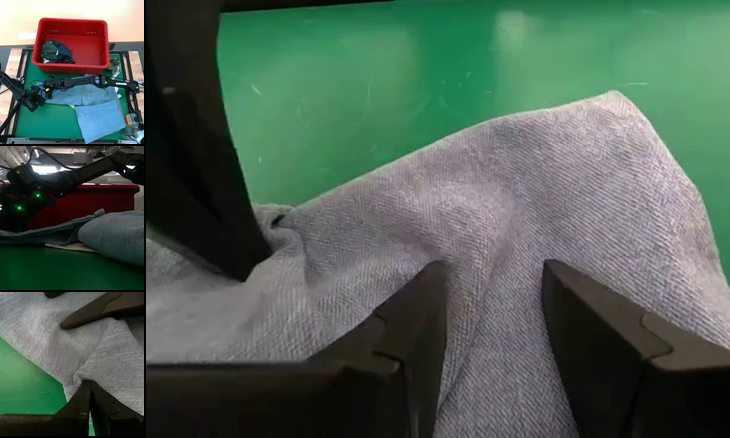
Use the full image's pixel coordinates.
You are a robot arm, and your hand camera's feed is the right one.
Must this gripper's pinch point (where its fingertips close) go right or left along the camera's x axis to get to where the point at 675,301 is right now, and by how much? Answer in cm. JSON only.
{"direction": "right", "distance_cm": 4.6}

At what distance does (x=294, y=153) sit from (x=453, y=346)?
103 mm

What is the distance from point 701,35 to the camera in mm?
184

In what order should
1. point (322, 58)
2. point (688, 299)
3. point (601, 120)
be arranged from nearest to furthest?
point (688, 299)
point (601, 120)
point (322, 58)

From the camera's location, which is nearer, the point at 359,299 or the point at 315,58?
the point at 359,299

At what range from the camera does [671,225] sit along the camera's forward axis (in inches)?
4.25

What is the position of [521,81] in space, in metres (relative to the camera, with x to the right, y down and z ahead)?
(0.037, -0.061, 0.173)

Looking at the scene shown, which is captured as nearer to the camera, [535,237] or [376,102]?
[535,237]

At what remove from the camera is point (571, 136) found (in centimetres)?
13.2

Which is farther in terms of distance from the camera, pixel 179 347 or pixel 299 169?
pixel 299 169

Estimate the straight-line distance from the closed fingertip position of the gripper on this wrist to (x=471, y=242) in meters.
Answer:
0.014

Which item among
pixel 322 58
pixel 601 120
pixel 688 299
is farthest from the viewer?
pixel 322 58

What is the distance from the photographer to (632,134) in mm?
129

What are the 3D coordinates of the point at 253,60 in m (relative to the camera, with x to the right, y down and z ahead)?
(-0.091, -0.078, 0.197)

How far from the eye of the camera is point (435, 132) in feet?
0.526

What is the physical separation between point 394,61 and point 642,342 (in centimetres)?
16.7

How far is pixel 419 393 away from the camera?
0.242 ft

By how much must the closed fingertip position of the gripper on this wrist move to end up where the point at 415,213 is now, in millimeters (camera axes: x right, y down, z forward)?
(-21, -21, 14)

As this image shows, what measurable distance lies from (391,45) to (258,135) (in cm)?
7.8

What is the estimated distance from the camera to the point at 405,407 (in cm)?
6.4

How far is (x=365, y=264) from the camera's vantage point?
0.118m

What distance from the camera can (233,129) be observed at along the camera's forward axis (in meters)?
0.170

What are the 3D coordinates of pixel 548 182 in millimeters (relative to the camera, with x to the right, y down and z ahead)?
(36, -12, 127)

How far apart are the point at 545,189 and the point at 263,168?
0.355 ft

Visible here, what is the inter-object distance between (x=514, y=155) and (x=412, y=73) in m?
0.076

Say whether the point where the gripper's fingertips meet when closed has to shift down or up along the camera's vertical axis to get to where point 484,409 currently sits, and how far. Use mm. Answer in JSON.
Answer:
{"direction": "down", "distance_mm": 28}

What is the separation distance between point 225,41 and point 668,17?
0.743ft
